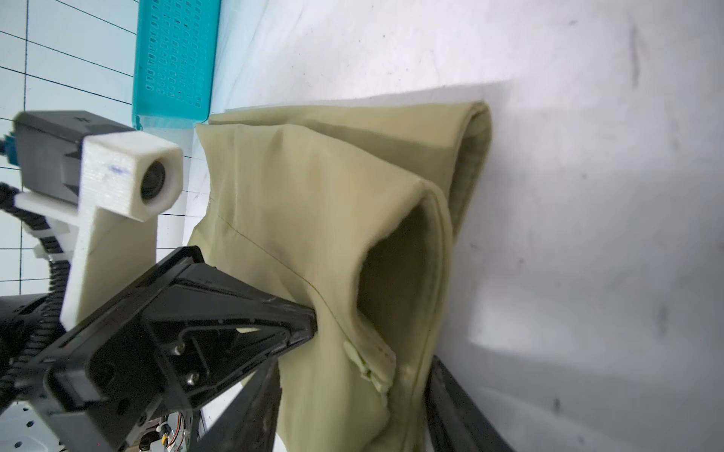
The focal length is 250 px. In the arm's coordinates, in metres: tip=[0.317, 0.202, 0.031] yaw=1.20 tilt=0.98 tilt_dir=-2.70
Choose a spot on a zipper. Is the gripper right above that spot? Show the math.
Zipper: at (366, 372)
Where the gripper would land: (360, 367)
Error right in the picture ~ 0.002 m
Error up in the picture ~ -0.002 m
Picture right, in the arm's axes = (cos(yaw), sin(yaw)) = (cos(1.20), sin(1.20)) = (0.362, 0.932)
Picture up, in the arm's axes = (-sin(yaw), cos(yaw)) = (-0.932, 0.362)
Move = error right * picture right + error up * picture up = 0.002 * (0.362, 0.932) + (-0.002) * (-0.932, 0.362) = (0.003, 0.001) m
Target = tip + move = (0.317, 0.202) + (0.003, 0.001) = (0.320, 0.203) m
Distance to move = sqrt(0.003**2 + 0.001**2) = 0.003 m
Lined up (within 0.02 m)? 0.003 < 0.02, so yes
